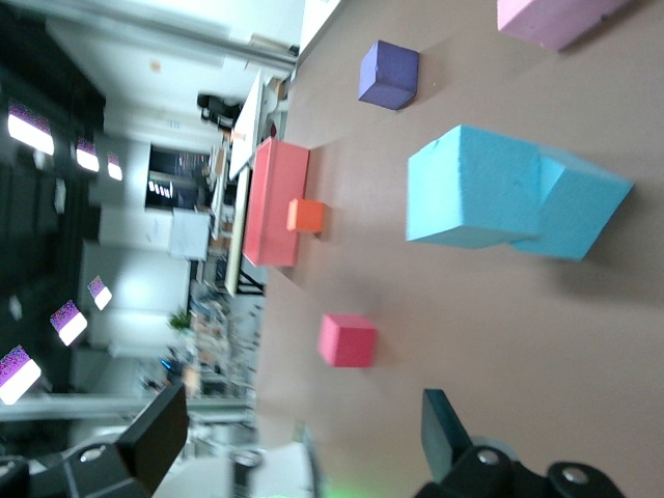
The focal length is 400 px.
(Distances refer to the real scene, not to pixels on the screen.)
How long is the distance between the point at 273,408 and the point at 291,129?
848 mm

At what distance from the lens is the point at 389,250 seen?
1.838 ft

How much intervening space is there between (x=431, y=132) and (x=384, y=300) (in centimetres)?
22.9

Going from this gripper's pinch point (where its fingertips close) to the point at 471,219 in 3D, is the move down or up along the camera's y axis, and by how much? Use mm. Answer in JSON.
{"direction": "up", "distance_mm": 78}

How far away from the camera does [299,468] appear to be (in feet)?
2.278

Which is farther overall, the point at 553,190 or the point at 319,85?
the point at 319,85

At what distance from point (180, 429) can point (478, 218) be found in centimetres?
18.3

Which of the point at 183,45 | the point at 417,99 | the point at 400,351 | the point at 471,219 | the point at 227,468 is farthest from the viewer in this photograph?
the point at 183,45

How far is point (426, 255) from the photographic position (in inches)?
18.51

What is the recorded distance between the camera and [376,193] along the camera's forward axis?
0.624m

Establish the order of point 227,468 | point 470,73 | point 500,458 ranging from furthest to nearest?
point 227,468, point 470,73, point 500,458

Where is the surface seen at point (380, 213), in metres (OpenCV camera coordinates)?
(0.068, -0.056, 0.604)

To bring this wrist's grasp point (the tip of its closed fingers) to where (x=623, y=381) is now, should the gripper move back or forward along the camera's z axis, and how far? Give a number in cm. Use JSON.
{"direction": "forward", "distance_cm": 8.2}

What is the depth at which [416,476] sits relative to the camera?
0.435m

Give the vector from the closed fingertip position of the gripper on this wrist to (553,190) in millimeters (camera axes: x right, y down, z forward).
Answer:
(142, -96, 75)

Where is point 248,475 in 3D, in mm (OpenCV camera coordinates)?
(-146, 383, 677)

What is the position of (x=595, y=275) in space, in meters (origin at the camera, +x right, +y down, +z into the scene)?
(0.177, 0.017, 0.271)

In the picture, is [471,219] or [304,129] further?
[304,129]

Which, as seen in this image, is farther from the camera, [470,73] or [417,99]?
[417,99]

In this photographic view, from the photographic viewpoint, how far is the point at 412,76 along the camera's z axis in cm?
53.5

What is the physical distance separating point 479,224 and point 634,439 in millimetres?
159

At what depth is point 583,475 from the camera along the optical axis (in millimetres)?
93

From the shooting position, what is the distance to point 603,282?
0.869 feet

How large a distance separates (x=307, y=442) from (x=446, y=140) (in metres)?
0.705

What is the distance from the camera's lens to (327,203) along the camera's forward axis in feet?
2.785

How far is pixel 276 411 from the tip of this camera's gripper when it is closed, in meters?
0.959

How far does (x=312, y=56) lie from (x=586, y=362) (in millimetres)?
1098
